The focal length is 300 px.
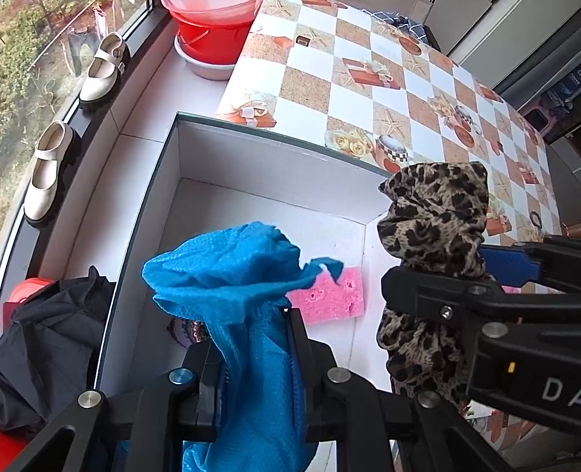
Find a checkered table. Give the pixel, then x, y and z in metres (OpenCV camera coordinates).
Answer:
(388,70), at (0.169, -0.274, 0.430)

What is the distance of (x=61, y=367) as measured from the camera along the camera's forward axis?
1.003 ft

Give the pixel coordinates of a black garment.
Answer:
(44, 350)

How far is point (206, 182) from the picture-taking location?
0.279m

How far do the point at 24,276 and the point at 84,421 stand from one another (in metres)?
0.686

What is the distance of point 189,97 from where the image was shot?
36.77 inches

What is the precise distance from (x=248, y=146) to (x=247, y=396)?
0.180 m

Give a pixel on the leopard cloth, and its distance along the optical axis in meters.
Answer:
[437, 222], 0.097 meters

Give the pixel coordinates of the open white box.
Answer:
(265, 144)

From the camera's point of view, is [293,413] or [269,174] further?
[269,174]

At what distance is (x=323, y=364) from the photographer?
0.086 metres

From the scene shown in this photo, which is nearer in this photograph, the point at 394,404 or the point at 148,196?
the point at 394,404

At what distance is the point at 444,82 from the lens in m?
0.480

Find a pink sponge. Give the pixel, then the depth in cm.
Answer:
(329, 296), 26.3 cm

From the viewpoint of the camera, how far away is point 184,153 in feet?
0.764

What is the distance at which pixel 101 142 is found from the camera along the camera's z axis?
71.4 cm

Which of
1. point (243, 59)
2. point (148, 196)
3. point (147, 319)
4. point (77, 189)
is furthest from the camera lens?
point (77, 189)

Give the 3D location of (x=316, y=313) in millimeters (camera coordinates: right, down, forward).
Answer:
(24, 67, 257)

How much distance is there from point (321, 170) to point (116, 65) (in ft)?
2.420

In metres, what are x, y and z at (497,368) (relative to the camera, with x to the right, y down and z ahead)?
(0.050, 0.030, 0.053)

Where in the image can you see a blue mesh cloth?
(236, 281)

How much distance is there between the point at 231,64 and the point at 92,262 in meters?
0.756

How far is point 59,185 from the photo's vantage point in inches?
20.95
